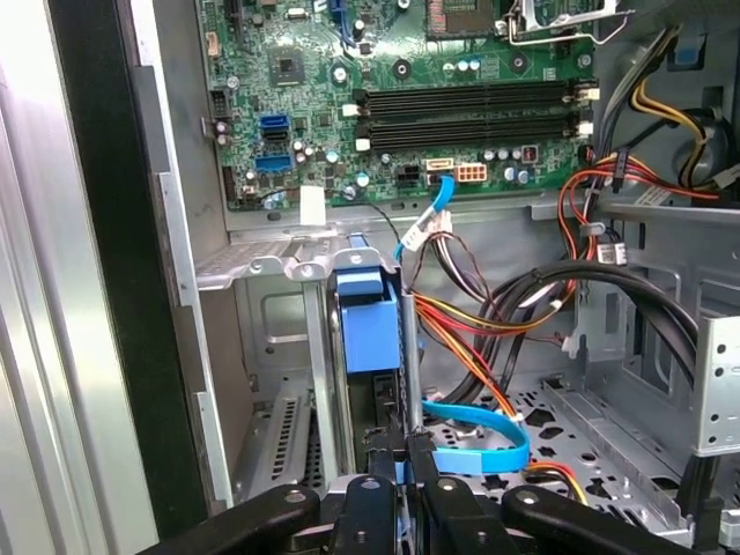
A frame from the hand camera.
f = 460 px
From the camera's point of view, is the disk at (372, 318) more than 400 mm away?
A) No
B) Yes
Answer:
A
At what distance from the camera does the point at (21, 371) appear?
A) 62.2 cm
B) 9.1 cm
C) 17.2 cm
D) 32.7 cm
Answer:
D
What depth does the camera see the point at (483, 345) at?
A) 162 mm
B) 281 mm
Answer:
B
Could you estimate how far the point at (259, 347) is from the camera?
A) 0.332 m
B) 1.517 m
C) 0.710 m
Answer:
A
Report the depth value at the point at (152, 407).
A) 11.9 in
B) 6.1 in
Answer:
B
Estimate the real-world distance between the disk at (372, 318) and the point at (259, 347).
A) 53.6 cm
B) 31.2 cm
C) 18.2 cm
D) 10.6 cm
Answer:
C
